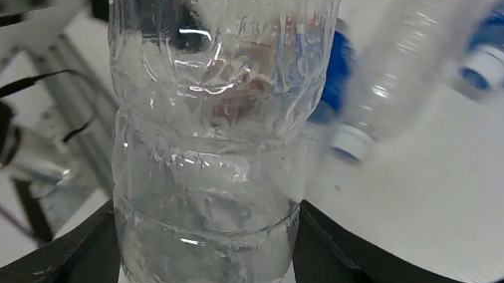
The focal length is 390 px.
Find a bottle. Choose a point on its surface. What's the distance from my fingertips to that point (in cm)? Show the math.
Where the fingertips would meet: pixel (206, 210), depth ≈ 14.9 cm
Bottle: pixel (398, 68), depth ≈ 36.5 cm
Forward = object depth − fingertip depth = 36.5 − 14.9 = 21.6 cm
Right of the fingertips ≈ 17.7 cm
Down from the fingertips ≈ -9.8 cm
Straight-line distance = √(forward² + right² + down²) = √(21.6² + 17.7² + (-9.8)²) = 29.6 cm
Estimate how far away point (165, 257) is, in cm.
11.6
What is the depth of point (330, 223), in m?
0.116
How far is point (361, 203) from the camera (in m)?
0.338
